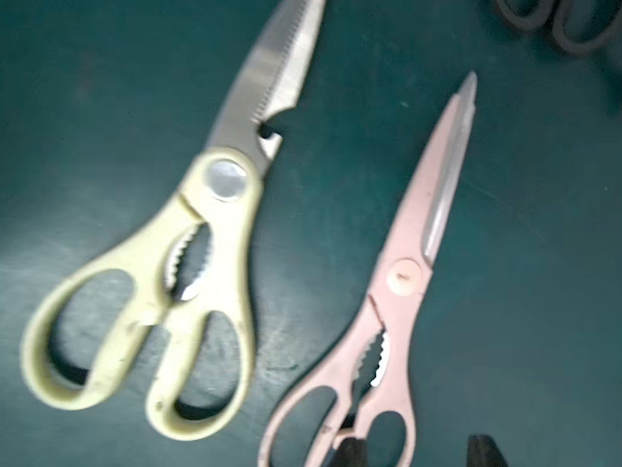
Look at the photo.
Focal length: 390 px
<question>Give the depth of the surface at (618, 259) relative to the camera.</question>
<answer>Estimated at 0.184 m.</answer>
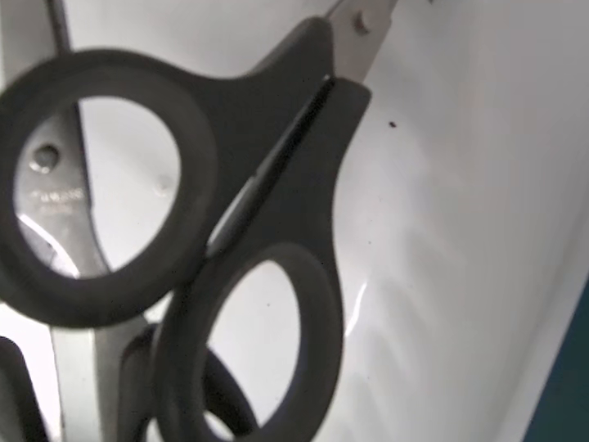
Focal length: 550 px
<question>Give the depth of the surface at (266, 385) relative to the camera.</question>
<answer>Estimated at 0.181 m.</answer>
